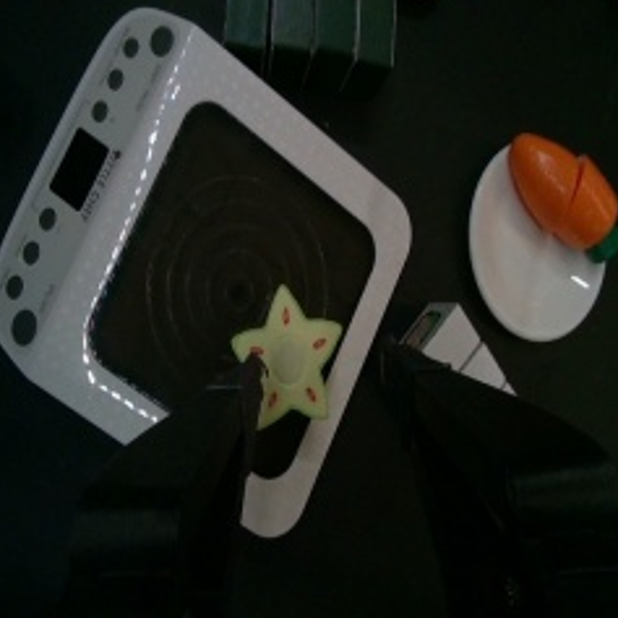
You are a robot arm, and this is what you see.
the spot at pixel (528,295) camera depth = 22 centimetres
point-to-point distance the spot at pixel (561,491)–the spot at pixel (525,212) = 17 centimetres
the spot at pixel (525,212) depth estimate = 21 centimetres
range delta the spot at pixel (27,118) minus the spot at pixel (202,71) = 3 centimetres
